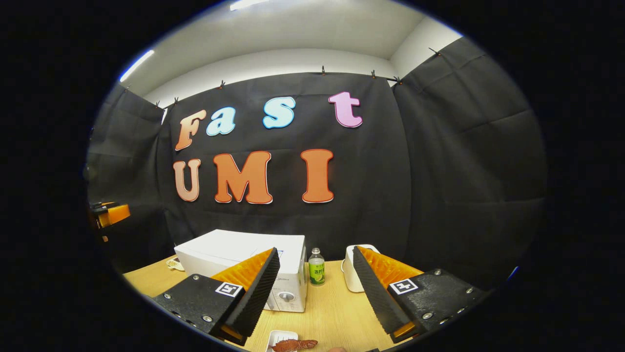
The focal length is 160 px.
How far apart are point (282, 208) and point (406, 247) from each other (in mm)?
815

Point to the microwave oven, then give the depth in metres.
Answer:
[229,253], 0.377 metres

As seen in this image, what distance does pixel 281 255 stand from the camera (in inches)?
15.85

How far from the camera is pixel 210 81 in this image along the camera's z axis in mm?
814

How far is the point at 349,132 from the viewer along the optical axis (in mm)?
830

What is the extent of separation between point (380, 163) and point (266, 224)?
74.2 centimetres

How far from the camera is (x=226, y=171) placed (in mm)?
796

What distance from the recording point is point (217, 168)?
2.594ft

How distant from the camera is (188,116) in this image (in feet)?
2.47

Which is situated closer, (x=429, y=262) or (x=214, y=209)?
(x=429, y=262)

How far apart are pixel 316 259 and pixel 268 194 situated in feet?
1.48

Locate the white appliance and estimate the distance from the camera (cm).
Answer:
[349, 274], 47.7 cm

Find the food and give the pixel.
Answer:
[296,344]

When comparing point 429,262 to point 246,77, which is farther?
point 246,77

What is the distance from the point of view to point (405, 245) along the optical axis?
779 millimetres

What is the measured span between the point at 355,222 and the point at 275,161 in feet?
1.86

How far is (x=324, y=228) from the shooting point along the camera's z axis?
31.35 inches

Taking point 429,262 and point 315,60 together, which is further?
point 315,60

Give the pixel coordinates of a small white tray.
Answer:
(278,337)

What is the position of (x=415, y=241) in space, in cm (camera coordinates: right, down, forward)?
(59.5, 41.4, 71.1)

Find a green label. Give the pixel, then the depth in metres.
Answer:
[317,269], 0.510 metres

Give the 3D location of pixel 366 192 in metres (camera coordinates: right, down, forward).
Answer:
(0.284, 0.079, 0.810)
